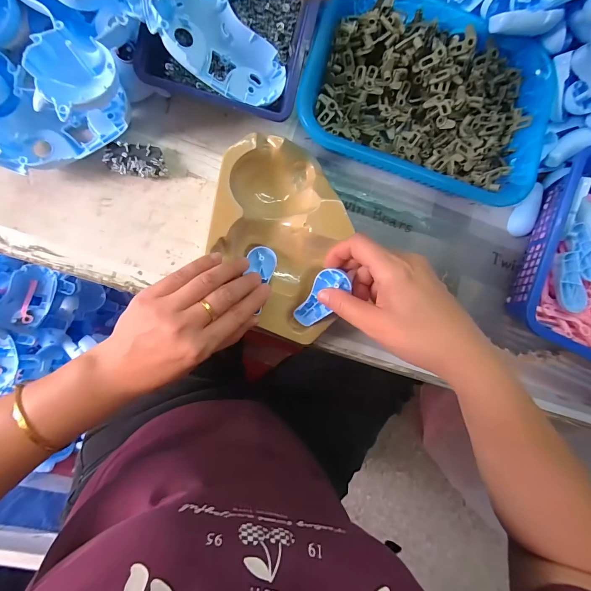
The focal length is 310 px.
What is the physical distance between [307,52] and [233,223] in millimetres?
175

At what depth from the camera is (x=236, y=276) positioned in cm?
27.0

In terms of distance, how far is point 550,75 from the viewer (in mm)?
328

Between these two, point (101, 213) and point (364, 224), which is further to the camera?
point (364, 224)

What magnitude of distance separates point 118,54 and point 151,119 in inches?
2.26

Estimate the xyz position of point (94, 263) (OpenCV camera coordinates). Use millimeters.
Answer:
(-201, -34, 307)

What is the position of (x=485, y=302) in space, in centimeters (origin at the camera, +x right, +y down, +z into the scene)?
(22.4, 0.5, 37.7)

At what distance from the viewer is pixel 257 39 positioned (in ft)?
0.911

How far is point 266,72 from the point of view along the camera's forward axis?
297 millimetres

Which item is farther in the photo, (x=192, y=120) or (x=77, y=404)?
(x=192, y=120)

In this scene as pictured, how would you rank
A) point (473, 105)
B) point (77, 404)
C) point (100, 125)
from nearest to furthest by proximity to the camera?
point (77, 404) < point (100, 125) < point (473, 105)

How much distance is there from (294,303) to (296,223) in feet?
0.259

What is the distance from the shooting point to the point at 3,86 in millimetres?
260

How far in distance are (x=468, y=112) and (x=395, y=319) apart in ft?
0.862

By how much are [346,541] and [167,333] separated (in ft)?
0.601

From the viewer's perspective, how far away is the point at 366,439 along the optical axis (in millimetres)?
531

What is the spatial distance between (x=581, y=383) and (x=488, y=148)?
0.318 metres

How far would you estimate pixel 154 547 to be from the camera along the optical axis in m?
0.179

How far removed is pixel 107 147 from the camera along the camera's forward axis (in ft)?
0.960

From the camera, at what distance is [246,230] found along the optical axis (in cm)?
29.4

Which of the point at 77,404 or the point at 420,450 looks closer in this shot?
the point at 77,404

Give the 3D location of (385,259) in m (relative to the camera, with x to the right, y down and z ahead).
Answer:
(0.066, -0.029, 0.233)

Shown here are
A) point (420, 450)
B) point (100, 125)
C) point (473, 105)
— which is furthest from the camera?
point (420, 450)
